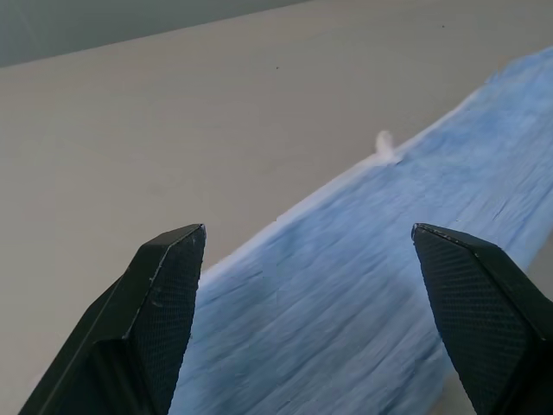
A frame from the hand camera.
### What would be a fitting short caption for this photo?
Gripper above a blue cloth

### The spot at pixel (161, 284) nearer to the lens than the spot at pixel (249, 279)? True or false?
True.

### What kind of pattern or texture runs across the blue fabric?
ribbed lines

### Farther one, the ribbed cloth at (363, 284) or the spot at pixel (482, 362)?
The ribbed cloth at (363, 284).

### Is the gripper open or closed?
open

